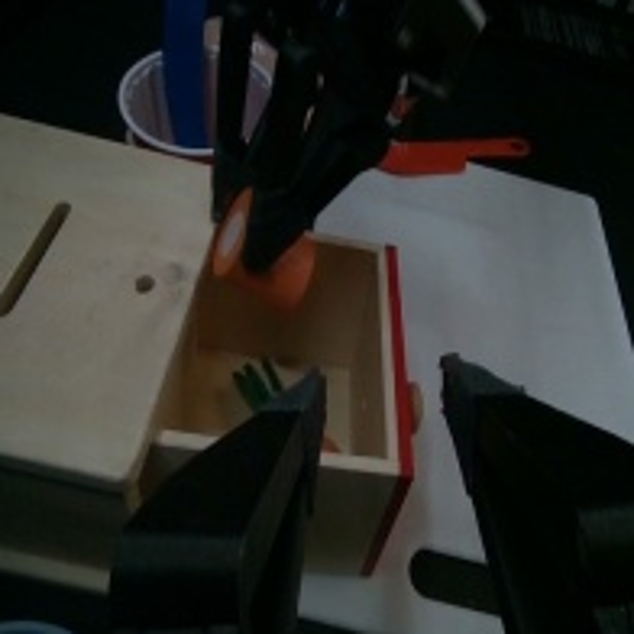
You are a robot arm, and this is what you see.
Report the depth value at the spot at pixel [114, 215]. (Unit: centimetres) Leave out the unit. 24
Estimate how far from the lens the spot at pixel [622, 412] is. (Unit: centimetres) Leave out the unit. 31
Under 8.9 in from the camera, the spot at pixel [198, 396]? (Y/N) N
